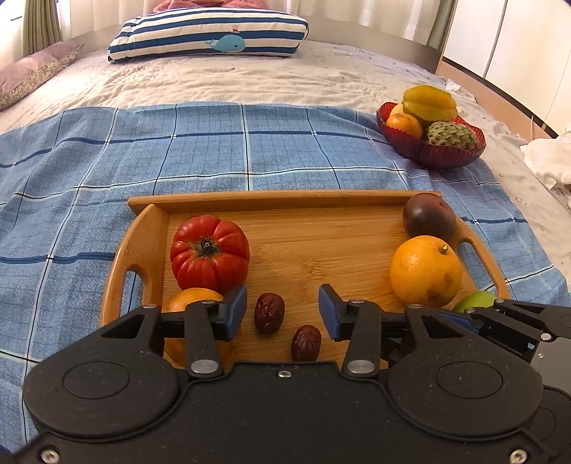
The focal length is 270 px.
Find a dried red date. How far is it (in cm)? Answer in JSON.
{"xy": [269, 313], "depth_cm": 17.9}
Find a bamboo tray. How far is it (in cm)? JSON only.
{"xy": [321, 246], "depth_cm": 24.8}
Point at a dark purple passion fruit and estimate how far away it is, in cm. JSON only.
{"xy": [428, 218], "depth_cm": 24.6}
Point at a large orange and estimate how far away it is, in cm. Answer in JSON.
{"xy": [425, 271], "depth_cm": 18.4}
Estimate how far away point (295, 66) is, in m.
0.707
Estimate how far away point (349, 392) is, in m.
0.051
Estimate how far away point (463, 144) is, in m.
0.348
